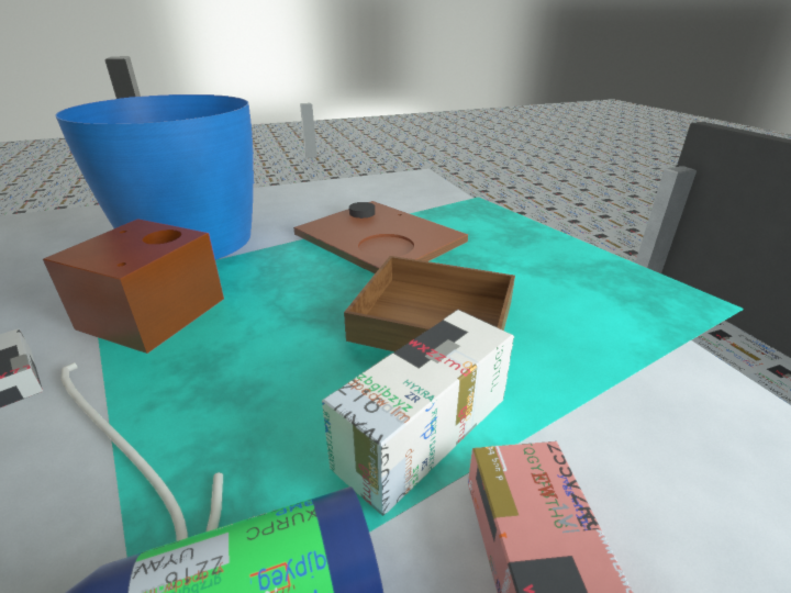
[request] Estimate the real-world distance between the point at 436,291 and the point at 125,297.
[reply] 8.4 in.
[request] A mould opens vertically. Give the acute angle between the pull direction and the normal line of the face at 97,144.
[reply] 87 deg.
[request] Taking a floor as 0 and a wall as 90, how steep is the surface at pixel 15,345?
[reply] 1 deg.
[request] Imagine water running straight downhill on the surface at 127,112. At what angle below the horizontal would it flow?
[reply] 87 deg.
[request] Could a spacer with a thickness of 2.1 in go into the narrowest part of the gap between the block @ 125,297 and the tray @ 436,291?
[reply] Yep.
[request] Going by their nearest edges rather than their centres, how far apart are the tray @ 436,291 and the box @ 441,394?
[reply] 0.3 in.
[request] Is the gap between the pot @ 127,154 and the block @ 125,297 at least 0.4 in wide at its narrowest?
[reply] Yep.
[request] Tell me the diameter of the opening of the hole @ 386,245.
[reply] 2.0 in.
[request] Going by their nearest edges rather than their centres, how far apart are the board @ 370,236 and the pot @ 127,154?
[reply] 1.6 in.
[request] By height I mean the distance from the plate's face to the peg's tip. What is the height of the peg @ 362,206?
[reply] 0.3 in.
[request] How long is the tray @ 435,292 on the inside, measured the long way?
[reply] 3.7 in.
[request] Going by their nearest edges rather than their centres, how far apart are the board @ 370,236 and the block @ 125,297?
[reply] 4.3 in.
